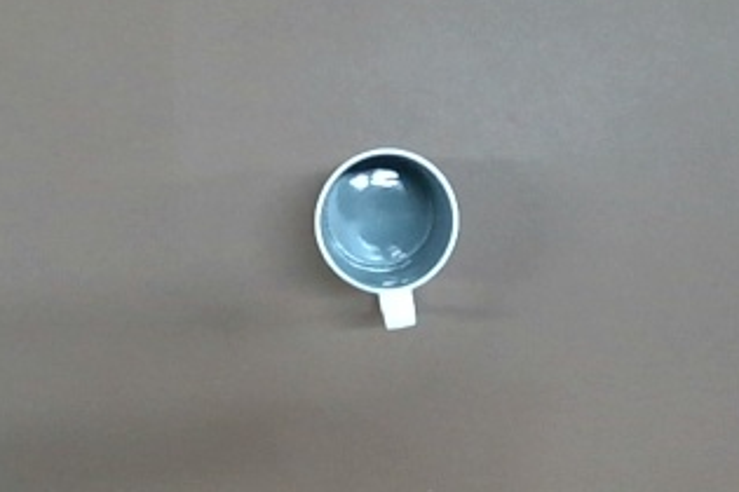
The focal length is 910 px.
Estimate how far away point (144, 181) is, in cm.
61.0
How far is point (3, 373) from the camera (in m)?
0.629
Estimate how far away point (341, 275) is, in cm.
56.2
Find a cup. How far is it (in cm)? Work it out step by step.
Position in the image: (385, 209)
Edges: (354, 285), (419, 158)
Apparent size = √((419 - 354)² + (285 - 158)²) = 143 px
True size ≈ 8.9 cm
Distance from the camera = focal length · true size / apparent size = 910 · 8.9 / 143 = 56.6 cm
